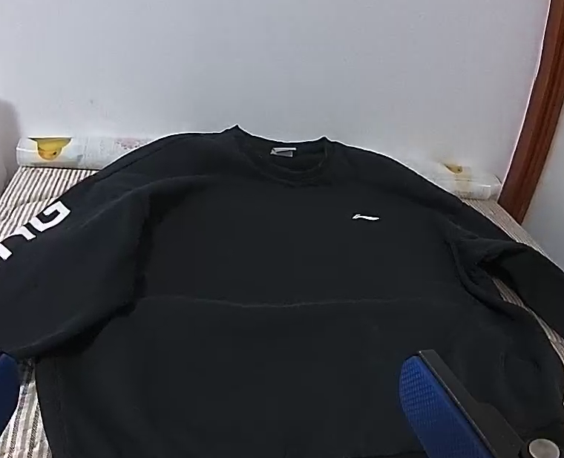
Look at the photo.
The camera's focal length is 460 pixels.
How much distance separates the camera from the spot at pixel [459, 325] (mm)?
~496mm
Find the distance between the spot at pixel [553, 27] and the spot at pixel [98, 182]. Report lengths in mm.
~908mm
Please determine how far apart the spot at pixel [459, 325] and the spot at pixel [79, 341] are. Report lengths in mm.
~410mm
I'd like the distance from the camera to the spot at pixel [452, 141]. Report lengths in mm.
~860mm
